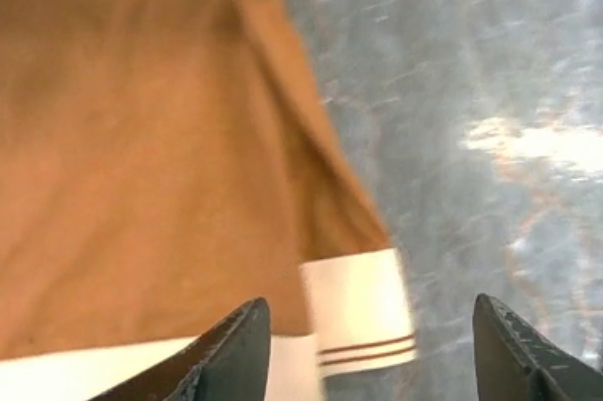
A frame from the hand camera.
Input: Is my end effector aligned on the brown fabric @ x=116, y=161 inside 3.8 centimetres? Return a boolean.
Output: false
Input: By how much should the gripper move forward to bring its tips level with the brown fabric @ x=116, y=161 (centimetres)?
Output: 7.1
